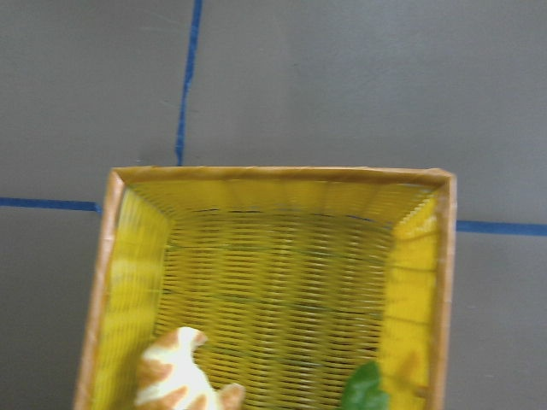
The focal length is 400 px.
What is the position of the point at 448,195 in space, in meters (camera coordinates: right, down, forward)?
(0.129, -0.006, 0.294)

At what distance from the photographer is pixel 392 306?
335 millimetres

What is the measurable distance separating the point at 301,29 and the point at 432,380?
0.341m

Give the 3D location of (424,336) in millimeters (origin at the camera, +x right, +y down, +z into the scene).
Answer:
(111, 99, 292)

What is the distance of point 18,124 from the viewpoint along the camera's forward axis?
0.464 m

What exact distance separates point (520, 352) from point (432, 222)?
14.0 cm

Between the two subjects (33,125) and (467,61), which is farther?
(33,125)

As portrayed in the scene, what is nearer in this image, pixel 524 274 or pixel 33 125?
pixel 524 274

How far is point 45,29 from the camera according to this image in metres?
0.475

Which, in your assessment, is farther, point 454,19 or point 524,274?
point 454,19

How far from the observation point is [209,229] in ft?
1.263

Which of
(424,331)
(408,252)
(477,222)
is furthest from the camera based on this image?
(477,222)

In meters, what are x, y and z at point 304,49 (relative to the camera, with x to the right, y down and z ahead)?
(0.031, -0.157, 0.402)

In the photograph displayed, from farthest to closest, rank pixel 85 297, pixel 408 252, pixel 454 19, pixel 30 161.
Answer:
pixel 30 161, pixel 85 297, pixel 454 19, pixel 408 252

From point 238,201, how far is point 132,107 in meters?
0.175

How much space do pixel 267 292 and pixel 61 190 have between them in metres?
0.261

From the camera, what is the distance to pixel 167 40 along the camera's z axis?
437mm

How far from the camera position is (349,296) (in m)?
0.352

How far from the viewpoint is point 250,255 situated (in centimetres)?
37.4

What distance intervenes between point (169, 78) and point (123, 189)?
15.0 centimetres

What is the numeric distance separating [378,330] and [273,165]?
0.595ft

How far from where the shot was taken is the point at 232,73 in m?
0.416

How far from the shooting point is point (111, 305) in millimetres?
341
